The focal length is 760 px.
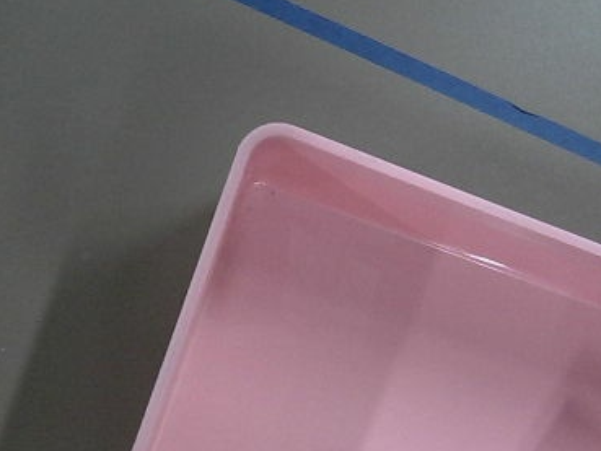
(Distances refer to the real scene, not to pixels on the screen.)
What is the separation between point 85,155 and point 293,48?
0.106 meters

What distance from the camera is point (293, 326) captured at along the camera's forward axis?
345 mm

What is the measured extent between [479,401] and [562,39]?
0.587 ft

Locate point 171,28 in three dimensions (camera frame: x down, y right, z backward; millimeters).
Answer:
(-89, -58, -343)

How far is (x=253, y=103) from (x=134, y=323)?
0.113 m

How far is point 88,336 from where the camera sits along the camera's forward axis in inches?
13.19

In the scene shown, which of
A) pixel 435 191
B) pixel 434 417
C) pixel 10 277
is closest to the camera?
pixel 435 191

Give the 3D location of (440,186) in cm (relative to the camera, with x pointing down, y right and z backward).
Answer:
(-1.3, 4.8, -25.7)

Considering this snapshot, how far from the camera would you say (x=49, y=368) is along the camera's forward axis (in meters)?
0.333

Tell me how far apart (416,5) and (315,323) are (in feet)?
0.512

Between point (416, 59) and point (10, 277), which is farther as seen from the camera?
point (416, 59)

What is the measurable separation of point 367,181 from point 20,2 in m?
0.179

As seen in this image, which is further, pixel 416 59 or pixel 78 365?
pixel 416 59

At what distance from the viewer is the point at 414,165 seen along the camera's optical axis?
0.357 metres

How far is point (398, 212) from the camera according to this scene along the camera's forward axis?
0.313m

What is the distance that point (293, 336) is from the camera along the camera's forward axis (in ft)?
1.133

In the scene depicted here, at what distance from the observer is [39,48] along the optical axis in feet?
1.101

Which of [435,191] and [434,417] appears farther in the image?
[434,417]

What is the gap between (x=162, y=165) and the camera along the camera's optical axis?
0.341 m

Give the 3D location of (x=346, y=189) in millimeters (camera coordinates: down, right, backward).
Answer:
(-14, 18, -298)

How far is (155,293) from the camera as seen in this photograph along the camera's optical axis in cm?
33.9

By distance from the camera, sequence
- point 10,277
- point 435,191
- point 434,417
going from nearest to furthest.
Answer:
1. point 435,191
2. point 10,277
3. point 434,417

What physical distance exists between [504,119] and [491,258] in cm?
6.8
